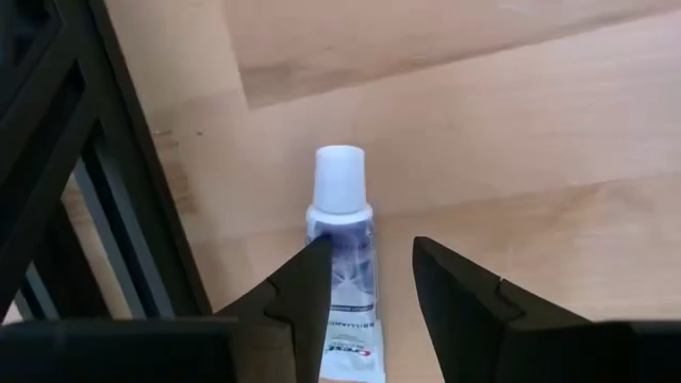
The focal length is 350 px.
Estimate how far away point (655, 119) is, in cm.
10.4
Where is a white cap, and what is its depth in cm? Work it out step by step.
Position in the image: (338, 171)
Endpoints: (339, 146), (339, 214)
Size in pixels = 214 - 146 = 68 px
Physical size ≈ 2.4 cm
Depth = focal length × physical size / size in pixels = 350 × 2.4 / 68 = 12.4 cm
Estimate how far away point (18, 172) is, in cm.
9.6
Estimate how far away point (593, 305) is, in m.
0.126
